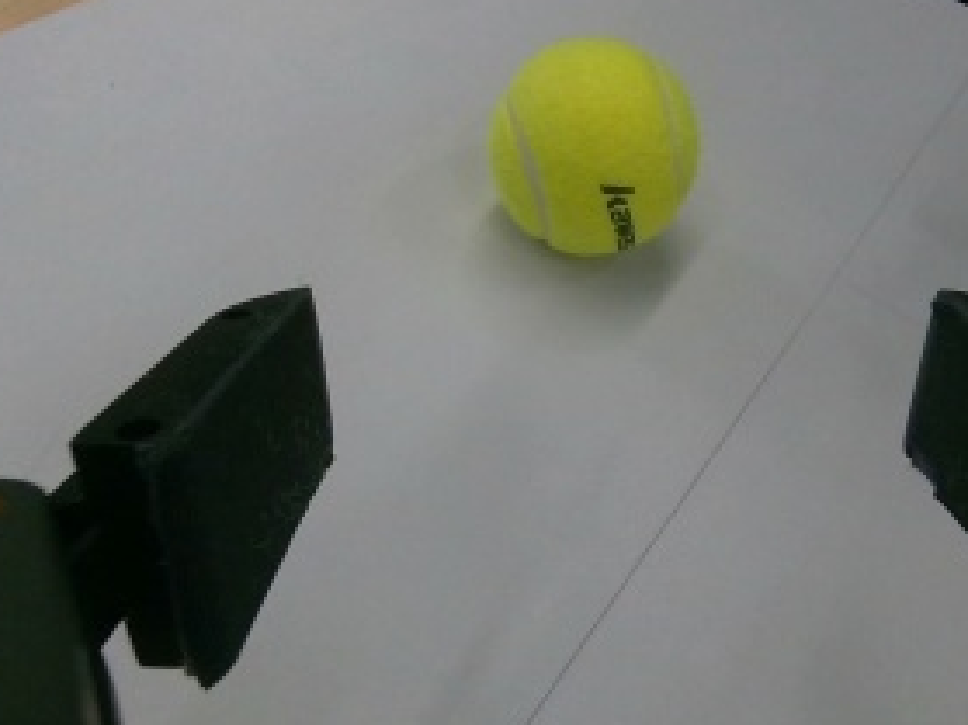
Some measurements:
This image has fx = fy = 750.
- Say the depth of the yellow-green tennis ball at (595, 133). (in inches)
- Approx. 8.4 inches
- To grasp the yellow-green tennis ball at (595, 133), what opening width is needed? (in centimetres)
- Approx. 6.2 centimetres
